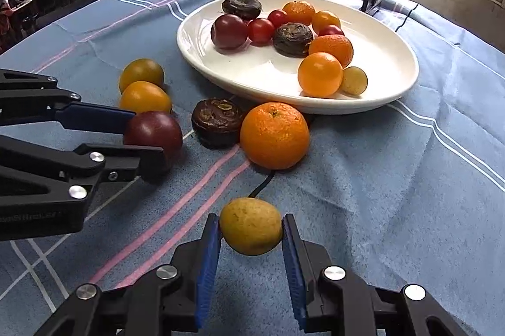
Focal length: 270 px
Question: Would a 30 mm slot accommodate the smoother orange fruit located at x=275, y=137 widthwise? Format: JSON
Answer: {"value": false}

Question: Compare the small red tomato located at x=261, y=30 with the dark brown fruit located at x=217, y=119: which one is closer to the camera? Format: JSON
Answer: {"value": "dark brown fruit"}

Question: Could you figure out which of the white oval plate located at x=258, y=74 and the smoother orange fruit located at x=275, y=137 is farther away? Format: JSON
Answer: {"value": "white oval plate"}

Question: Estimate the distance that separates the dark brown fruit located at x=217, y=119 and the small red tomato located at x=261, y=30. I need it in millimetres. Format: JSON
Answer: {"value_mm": 141}

